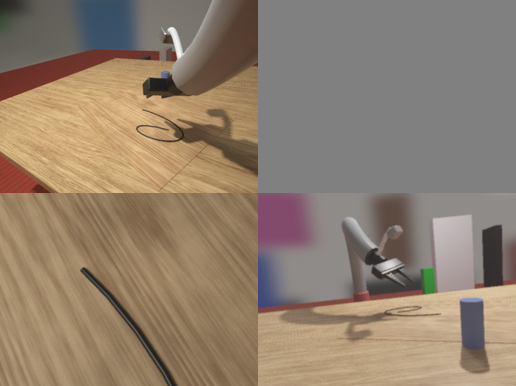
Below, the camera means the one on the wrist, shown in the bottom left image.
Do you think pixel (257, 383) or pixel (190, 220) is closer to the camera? Pixel (257, 383).
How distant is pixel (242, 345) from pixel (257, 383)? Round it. 2 cm.
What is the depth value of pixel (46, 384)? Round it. 23 cm.
